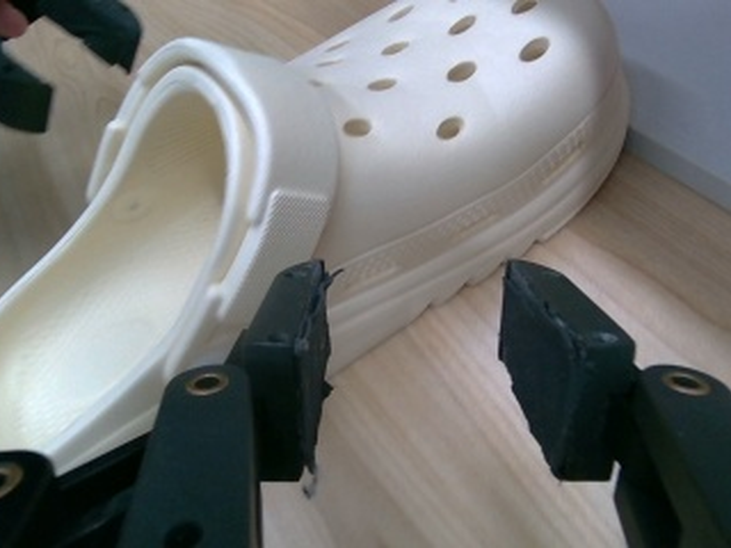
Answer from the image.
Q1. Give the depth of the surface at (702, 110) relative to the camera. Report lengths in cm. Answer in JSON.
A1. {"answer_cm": 18.4}

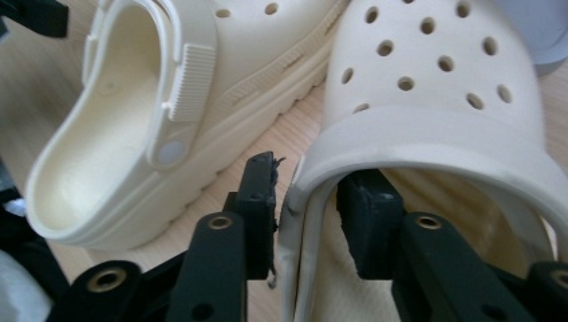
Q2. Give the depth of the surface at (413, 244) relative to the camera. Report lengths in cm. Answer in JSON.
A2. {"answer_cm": 6.4}

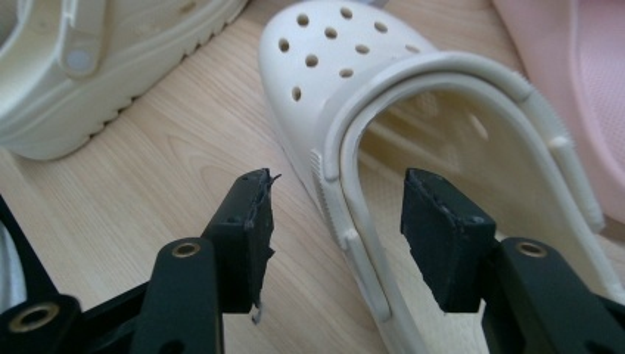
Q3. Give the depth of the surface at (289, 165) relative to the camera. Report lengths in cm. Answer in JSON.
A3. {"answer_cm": 21.8}

